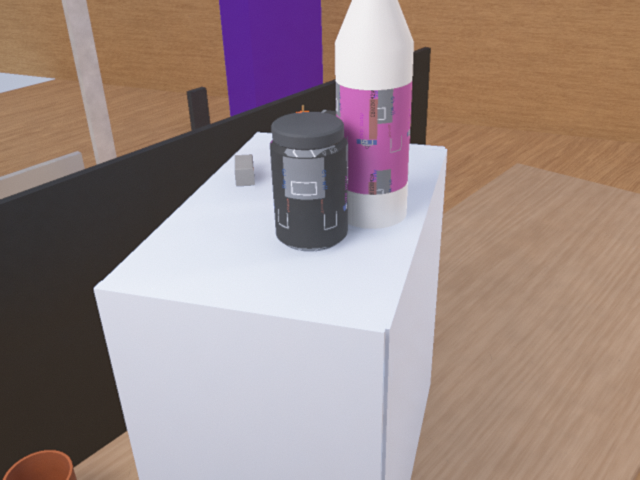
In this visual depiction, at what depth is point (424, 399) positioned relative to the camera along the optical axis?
3.291 feet

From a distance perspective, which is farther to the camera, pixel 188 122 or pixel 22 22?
pixel 22 22

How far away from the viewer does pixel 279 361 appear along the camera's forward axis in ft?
1.919

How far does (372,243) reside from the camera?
66.5cm

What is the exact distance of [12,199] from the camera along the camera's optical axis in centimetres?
109.7

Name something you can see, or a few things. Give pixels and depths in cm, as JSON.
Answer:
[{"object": "block", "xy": [244, 170], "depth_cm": 78.5}]

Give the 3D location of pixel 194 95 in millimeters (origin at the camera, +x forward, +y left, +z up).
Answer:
(3960, 763, 878)

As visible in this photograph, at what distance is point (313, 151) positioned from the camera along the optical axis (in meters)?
0.600

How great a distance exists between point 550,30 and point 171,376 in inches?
139.40

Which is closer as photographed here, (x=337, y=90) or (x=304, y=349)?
(x=304, y=349)

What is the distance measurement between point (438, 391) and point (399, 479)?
0.326 m

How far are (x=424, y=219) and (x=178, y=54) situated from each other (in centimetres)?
431.8

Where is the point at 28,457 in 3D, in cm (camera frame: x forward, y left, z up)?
(85.2, 38.1, -28.4)

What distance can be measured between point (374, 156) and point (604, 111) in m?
3.475

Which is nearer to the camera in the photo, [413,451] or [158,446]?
[158,446]

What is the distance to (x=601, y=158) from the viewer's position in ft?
11.556

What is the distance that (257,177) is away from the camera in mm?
818

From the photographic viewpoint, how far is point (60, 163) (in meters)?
3.024
